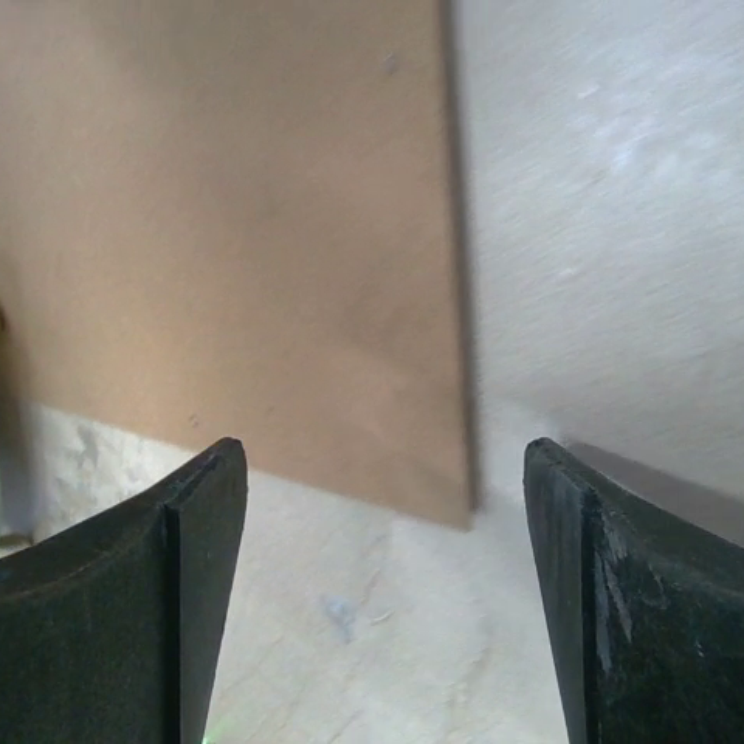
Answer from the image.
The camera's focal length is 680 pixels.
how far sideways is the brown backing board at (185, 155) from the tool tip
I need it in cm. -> 6 left
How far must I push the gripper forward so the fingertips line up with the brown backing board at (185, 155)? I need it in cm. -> 10
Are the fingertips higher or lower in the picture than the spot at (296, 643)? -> higher
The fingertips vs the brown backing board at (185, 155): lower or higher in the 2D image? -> lower
